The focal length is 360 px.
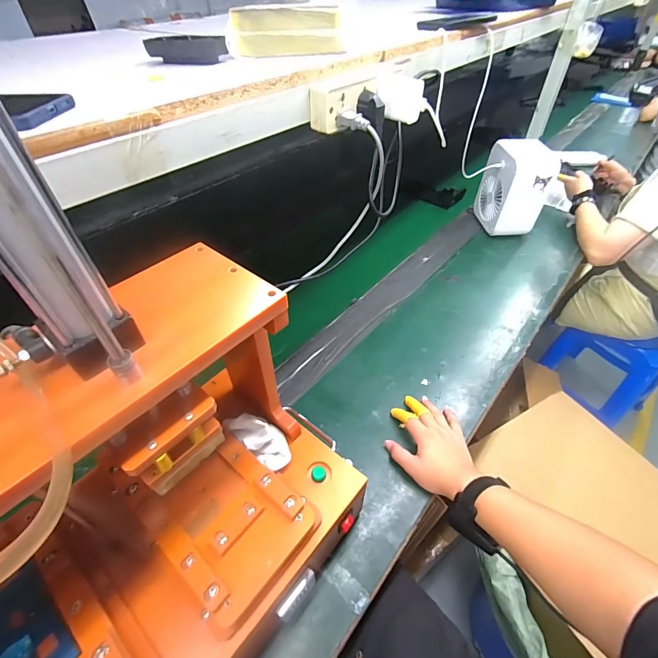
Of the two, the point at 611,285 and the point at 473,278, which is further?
the point at 611,285

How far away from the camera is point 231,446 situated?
41.8 cm

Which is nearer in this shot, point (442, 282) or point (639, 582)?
point (639, 582)

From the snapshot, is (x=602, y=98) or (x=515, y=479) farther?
(x=602, y=98)

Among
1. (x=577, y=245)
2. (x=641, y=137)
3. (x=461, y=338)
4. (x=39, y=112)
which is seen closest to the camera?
(x=39, y=112)

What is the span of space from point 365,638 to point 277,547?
0.250 meters

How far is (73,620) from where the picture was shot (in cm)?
31.0

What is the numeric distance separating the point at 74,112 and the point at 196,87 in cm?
16.0

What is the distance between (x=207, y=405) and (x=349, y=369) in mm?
421

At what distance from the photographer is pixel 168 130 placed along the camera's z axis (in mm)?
342

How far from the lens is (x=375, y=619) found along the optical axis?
1.575ft

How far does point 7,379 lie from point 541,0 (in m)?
1.300

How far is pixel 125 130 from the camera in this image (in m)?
0.318

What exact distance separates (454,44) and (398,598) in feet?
2.947

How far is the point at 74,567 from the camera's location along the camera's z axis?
0.342m

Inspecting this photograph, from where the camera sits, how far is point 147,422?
0.902ft

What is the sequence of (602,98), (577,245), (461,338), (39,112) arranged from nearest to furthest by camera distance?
(39,112) < (461,338) < (577,245) < (602,98)

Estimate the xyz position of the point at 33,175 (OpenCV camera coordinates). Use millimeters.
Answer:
(-142, -74, 174)

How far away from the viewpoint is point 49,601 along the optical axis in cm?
32.0

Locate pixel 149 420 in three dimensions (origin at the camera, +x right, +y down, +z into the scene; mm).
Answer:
(-137, 69, 276)

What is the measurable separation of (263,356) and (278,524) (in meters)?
0.165

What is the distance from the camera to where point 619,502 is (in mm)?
813

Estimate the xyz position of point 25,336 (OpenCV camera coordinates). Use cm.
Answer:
(-19.8, 0.5, 23.5)
